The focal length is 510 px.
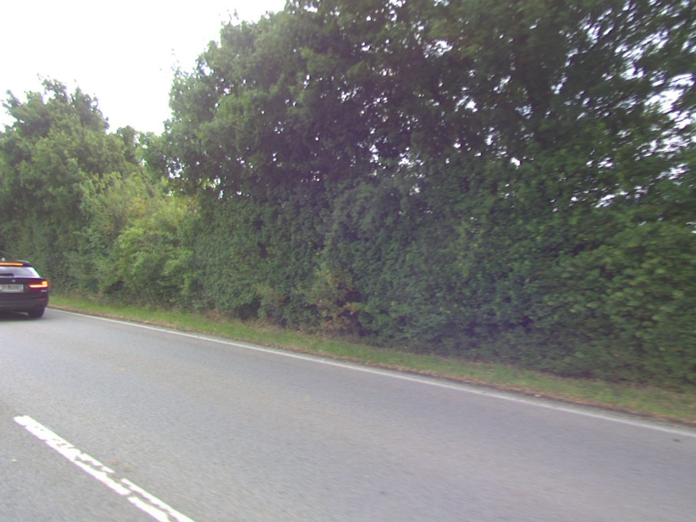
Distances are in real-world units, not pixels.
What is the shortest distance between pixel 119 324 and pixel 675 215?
10.7 metres

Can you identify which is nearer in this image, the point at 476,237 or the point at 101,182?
the point at 476,237

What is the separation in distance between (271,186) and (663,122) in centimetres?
753

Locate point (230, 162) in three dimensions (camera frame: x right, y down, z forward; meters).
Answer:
(-2.75, -2.25, 12.07)

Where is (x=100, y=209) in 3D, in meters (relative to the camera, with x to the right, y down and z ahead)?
(-8.04, -1.62, 16.91)

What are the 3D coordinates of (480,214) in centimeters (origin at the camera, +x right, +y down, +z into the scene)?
(208, -71, 797)

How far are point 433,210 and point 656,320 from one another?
143 inches

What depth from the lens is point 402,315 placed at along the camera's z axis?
32.4 feet

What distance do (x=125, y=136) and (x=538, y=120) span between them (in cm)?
1985

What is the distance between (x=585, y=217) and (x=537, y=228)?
0.67 metres

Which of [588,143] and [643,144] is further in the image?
[588,143]

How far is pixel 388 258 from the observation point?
9.43 metres

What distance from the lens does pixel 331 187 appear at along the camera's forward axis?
9836 millimetres

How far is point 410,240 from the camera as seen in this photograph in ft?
29.5

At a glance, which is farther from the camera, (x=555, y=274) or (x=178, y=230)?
(x=178, y=230)

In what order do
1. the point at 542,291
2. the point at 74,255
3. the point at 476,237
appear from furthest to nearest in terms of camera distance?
the point at 74,255 > the point at 476,237 > the point at 542,291

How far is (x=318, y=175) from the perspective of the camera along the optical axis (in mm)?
11465

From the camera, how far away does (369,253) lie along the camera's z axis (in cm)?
962

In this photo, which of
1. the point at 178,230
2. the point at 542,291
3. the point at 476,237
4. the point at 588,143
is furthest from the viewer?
the point at 178,230

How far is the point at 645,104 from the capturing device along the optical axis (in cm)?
628

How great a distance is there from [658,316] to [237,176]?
928 centimetres

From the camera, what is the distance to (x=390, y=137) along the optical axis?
9.66 meters

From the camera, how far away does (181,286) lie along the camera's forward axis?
14290 mm
